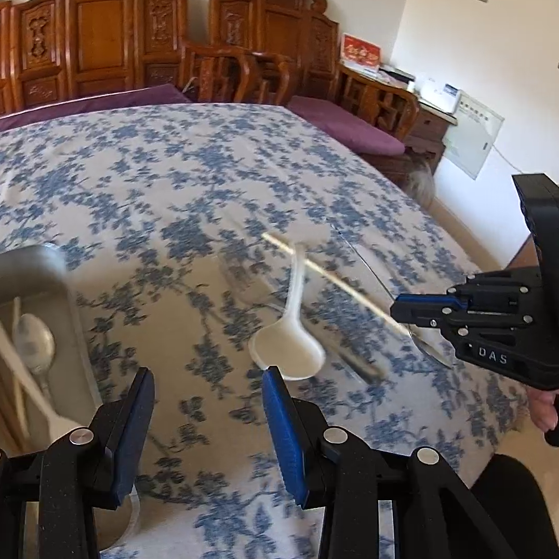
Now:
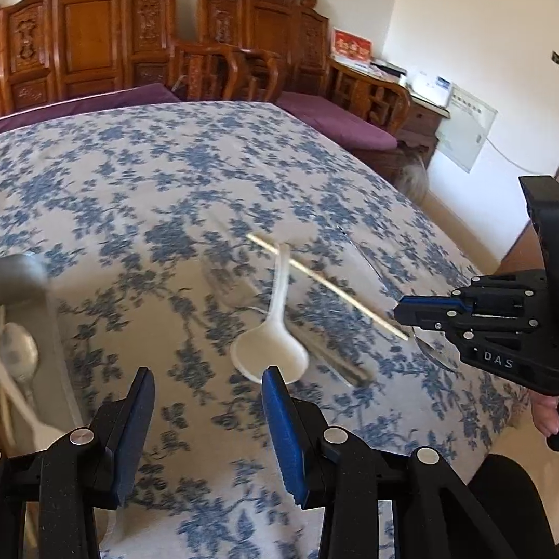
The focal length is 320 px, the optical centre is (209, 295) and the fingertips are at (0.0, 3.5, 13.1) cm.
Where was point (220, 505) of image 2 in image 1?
[237, 499]
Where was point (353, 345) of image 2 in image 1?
[365, 343]
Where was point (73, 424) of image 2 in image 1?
[85, 419]
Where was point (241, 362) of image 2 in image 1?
[260, 357]
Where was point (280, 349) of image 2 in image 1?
[296, 345]
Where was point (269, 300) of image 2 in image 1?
[285, 298]
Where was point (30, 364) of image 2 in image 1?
[47, 356]
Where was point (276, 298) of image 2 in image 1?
[292, 297]
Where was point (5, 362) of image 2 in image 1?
[21, 353]
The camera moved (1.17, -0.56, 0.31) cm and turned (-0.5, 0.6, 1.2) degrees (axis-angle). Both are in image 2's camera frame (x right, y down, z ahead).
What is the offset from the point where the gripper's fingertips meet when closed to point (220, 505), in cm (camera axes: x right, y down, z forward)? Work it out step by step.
Match in image 1: (237, 499)
Lens distortion: too large to triangulate
Depth by eye ≈ 16.8 cm
Right of the camera ≈ 0.7 cm
Down from the camera ≈ 13.0 cm
Offset = (right, down, depth) − fingertips = (0.7, 13.0, 16.8) − (0.0, 3.5, 13.1) = (0.7, 9.5, 3.7) cm
Between the fingers? no
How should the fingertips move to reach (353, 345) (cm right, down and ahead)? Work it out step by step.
Match in image 1: (365, 343)
Lens distortion: too large to triangulate
Depth by eye ≈ 25.6 cm
Right of the camera ≈ 12.5 cm
Down from the camera ≈ 4.3 cm
Offset = (right, down, depth) − fingertips = (12.5, 4.3, 25.6) − (0.0, 3.5, 13.1) = (12.5, 0.8, 12.5) cm
Between the fingers? no
